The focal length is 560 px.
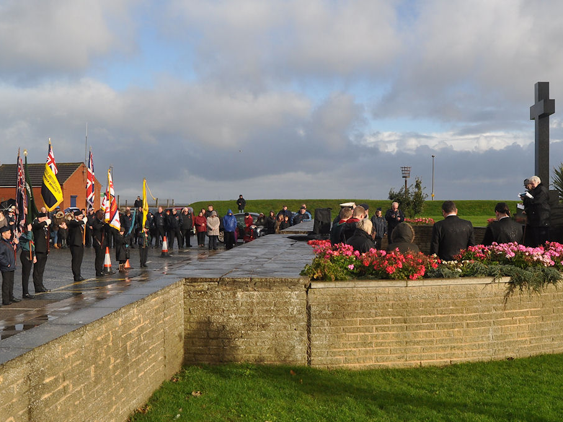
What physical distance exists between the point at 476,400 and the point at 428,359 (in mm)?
1071

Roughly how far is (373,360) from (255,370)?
5.00 ft

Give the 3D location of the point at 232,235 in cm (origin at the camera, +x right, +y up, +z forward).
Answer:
(-194, -98, 2222)

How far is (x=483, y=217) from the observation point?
38017mm

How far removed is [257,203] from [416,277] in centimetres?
6136

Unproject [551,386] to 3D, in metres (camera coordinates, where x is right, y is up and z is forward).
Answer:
(3.30, -2.15, 6.72)

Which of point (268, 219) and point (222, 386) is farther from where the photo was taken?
point (268, 219)

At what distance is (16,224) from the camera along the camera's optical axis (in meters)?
11.2

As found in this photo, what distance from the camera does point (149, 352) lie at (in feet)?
20.2

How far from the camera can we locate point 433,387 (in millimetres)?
6664

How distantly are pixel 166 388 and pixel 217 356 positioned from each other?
94 cm

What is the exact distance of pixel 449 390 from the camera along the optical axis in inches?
260

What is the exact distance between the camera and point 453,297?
24.3 feet

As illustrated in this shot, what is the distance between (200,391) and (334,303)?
1.95 m

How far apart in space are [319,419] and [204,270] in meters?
3.54

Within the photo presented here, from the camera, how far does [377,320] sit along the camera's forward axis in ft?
23.5

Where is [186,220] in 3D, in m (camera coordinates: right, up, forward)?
(-4.03, -0.40, 24.00)

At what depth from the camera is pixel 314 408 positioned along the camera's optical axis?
6.05 meters

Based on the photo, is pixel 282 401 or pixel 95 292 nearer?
pixel 282 401

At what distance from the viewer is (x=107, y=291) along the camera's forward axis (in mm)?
7624

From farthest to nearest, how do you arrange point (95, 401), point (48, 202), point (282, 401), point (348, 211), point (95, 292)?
point (48, 202)
point (348, 211)
point (95, 292)
point (282, 401)
point (95, 401)

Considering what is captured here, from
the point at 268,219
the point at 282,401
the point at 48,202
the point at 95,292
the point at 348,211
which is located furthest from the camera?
the point at 268,219

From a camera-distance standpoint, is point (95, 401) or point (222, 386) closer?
point (95, 401)
